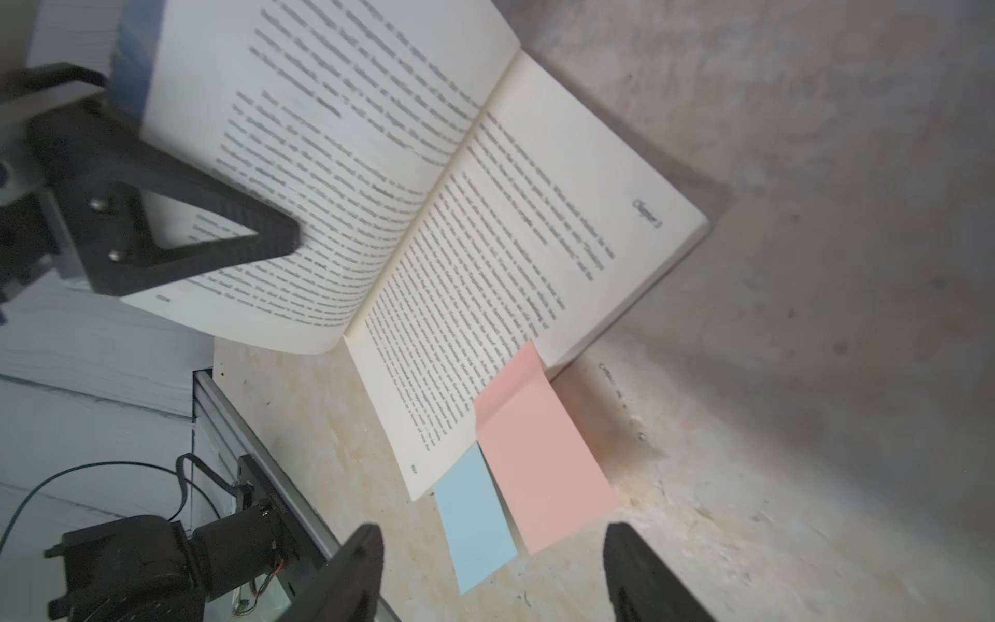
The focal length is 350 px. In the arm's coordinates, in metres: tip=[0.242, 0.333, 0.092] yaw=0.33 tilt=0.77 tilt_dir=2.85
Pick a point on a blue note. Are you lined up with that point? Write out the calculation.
Blue note: at (478, 522)
Going straight down, the gripper lands at: (585, 454)
Error right in the picture ≈ -0.065 m
Error up in the picture ≈ -0.054 m
Picture right, in the arm's axes = (cos(yaw), sin(yaw)) = (cos(0.33), sin(0.33)) = (0.946, 0.324)
Picture up, in the arm's axes = (-sin(yaw), cos(yaw)) = (-0.324, 0.946)
Move = error right × picture right + error up × picture up = -0.065 × (0.946, 0.324) + (-0.054) × (-0.324, 0.946) = (-0.044, -0.072) m
Goal = tip + move = (0.242, 0.333) + (-0.044, -0.072) = (0.198, 0.261) m
Distance to move = √((-0.044)² + (-0.072)²) = 0.084 m
Lined up (within 0.02 m)? 0.084 ≥ 0.02, so no
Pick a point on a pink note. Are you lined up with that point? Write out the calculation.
Pink note: at (544, 458)
Going straight down, the gripper lands at: (585, 454)
Error right in the picture ≈ -0.019 m
Error up in the picture ≈ -0.006 m
Picture right, in the arm's axes = (cos(yaw), sin(yaw)) = (cos(0.33), sin(0.33)) = (0.946, 0.324)
Picture up, in the arm's axes = (-sin(yaw), cos(yaw)) = (-0.324, 0.946)
Move = error right × picture right + error up × picture up = -0.019 × (0.946, 0.324) + (-0.006) × (-0.324, 0.946) = (-0.016, -0.012) m
Goal = tip + move = (0.242, 0.333) + (-0.016, -0.012) = (0.226, 0.321) m
Distance to move = √((-0.016)² + (-0.012)²) = 0.02000 m
Lined up (within 0.02 m)? 0.02000 ≥ 0.02, so no
